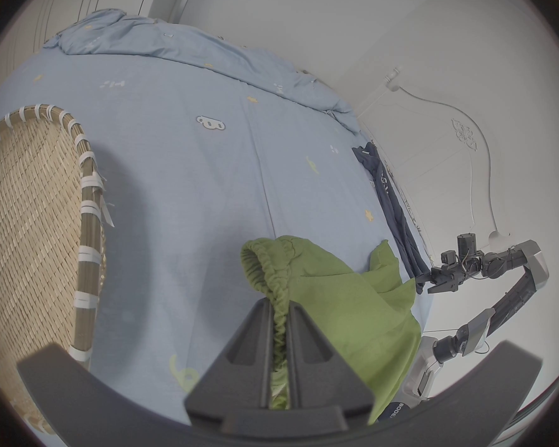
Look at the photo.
**Question:** closer to camera: the spot at pixel 182,338 or the spot at pixel 233,162? Reply in plain English.
**Answer:** The spot at pixel 182,338 sits closer.

**Question:** The spot at pixel 134,260 and the spot at pixel 216,196: which is further from the camera? Reply in plain English.
**Answer:** Looks like the spot at pixel 216,196.

**Question:** Depth to the spot at pixel 211,327, please. Reply in plain English.
**Answer:** It's about 13.5 centimetres away.

**Question:** So is the spot at pixel 211,355 further from the camera than 6 centimetres, would you say?
**Answer:** yep

**Question:** For this image, determine the depth of the spot at pixel 252,82. Reply in plain English.
**Answer:** Around 39.7 centimetres.

**Question:** Can you estimate how far the spot at pixel 182,338 is from the spot at pixel 211,327? Reply in plain English.
**Answer:** It comes to 3.0 centimetres.

